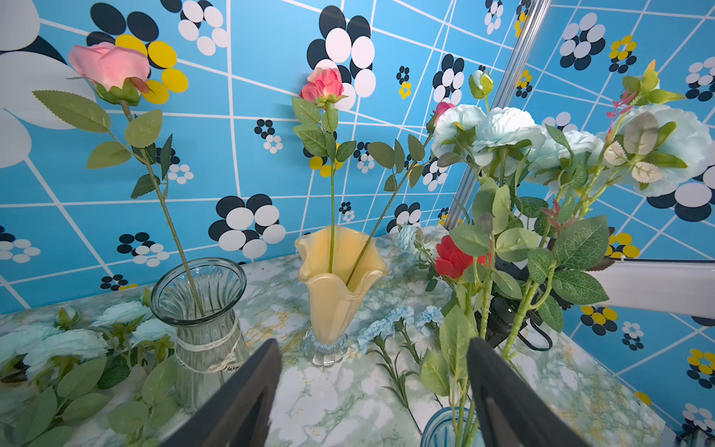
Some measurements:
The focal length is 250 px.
the spot at x=329, y=115 distance from lens (centimeters)	47.8
the mint-blue peony spray seen at x=503, y=132 distance from lens (centimeters)	25.1
the spot at x=623, y=210 distance from lens (centimeters)	61.0
the red rose seen at x=450, y=257 distance from lens (centimeters)	31.8
the spot at x=162, y=42 distance from lens (centimeters)	36.8
the spot at x=155, y=26 distance from lens (centimeters)	35.6
straight-line distance the red rose seen at x=450, y=257 to the mint-blue peony spray seen at x=503, y=132 (centimeters)	14.9
